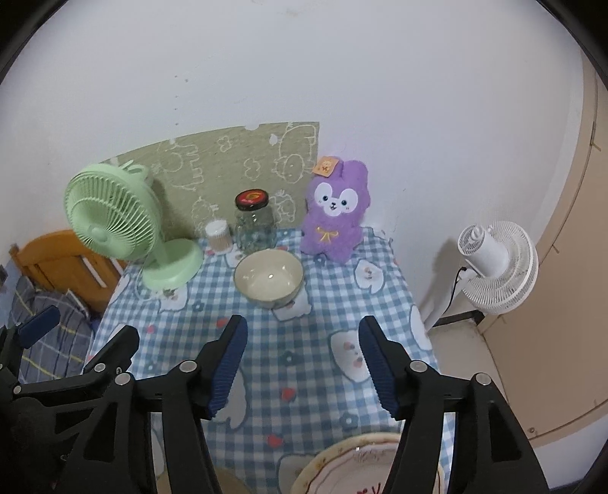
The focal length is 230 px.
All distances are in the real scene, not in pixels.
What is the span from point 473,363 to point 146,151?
1648mm

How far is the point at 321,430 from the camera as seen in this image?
0.902 feet

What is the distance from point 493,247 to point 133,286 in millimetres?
923

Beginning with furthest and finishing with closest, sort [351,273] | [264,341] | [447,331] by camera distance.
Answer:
[447,331], [351,273], [264,341]

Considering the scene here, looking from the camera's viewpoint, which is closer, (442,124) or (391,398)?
(391,398)

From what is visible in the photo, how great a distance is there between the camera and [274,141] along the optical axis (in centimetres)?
44.6

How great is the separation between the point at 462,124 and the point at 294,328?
2.035 ft

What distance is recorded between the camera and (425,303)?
938 millimetres

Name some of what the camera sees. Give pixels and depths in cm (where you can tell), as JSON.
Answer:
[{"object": "white fan", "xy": [498, 262], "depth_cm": 47.1}, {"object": "plate", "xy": [353, 467]}]

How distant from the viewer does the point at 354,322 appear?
41.3 centimetres

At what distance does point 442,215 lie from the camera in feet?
1.995

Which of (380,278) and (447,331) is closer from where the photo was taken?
(380,278)

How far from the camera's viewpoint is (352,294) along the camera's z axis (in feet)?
1.504

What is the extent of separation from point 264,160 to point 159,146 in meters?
0.248

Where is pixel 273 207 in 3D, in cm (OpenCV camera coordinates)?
(-7.0, -13.0, 55.8)

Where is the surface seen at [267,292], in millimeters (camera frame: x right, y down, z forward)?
(-66, 60, 438)

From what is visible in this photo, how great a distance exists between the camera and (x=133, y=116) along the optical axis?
33.9 centimetres

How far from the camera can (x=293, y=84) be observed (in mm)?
361
